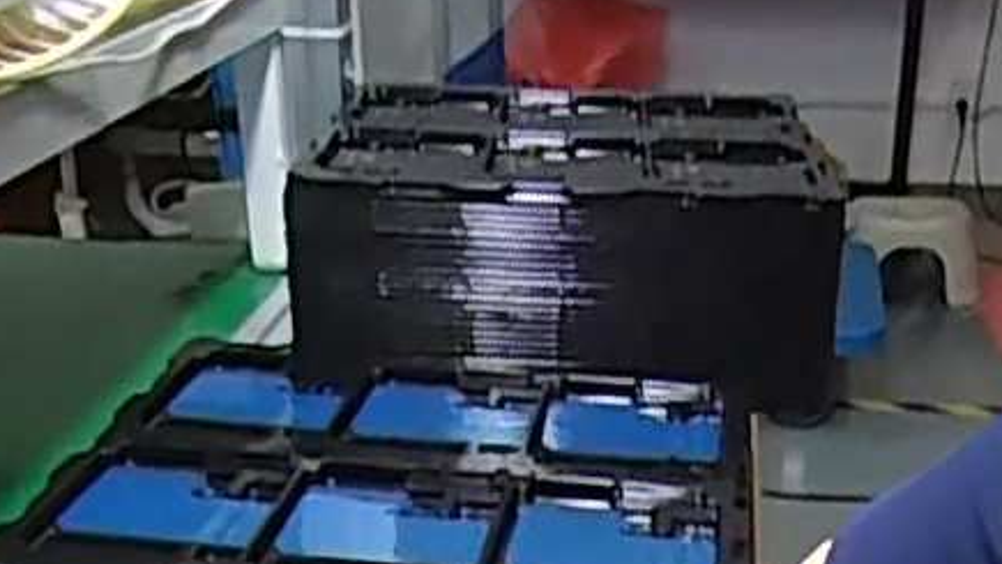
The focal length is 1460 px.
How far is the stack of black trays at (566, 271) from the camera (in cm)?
93.6
